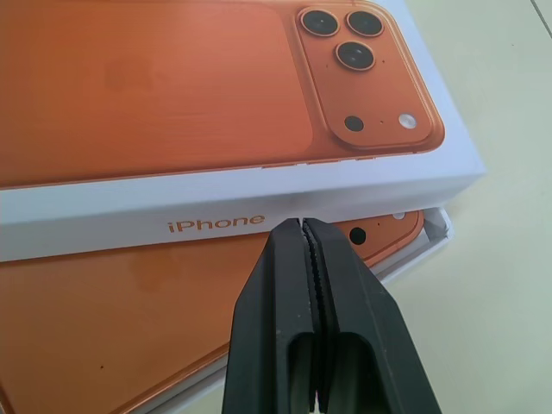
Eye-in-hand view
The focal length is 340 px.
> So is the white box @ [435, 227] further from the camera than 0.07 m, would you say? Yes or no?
yes
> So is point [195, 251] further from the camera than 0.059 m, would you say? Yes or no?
yes
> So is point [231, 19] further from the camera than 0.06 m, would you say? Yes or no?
yes
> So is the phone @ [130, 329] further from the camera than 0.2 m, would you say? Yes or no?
no
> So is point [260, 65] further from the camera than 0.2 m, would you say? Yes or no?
no
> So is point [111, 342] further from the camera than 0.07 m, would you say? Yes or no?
yes
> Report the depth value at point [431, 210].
Around 0.148 m.
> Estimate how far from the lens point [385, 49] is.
It's 0.136 m away.
